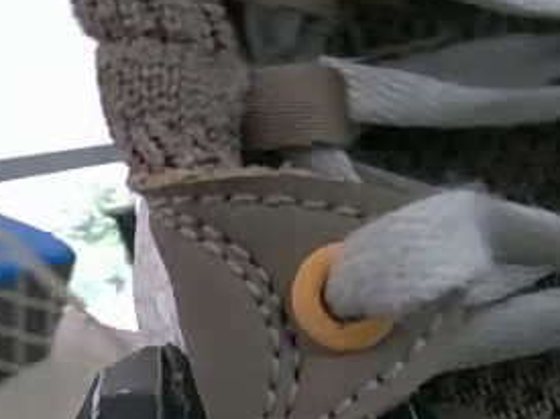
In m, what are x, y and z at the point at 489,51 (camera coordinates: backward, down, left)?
(-0.094, -0.017, -0.022)

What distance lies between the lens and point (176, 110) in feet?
0.262

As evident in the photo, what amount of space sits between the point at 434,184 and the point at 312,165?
0.051 ft

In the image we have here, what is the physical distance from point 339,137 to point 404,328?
23 millimetres

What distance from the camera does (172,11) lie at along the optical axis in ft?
0.271

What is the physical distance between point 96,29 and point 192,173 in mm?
18

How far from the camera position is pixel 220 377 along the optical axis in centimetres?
7.3

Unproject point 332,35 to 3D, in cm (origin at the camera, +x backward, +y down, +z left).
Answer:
(-9.2, -1.9, -0.5)

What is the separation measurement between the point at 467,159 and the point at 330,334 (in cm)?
3.2

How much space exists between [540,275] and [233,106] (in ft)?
0.112

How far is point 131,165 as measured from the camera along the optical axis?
80 millimetres

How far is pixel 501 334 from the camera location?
7.8 cm

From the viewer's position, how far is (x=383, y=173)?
8.6cm

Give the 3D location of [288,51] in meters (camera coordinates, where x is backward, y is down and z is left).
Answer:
(-0.091, -0.017, -0.001)

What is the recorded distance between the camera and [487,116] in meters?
0.090

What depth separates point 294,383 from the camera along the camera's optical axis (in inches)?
2.79

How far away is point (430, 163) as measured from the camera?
0.092 meters

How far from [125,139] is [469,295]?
36mm
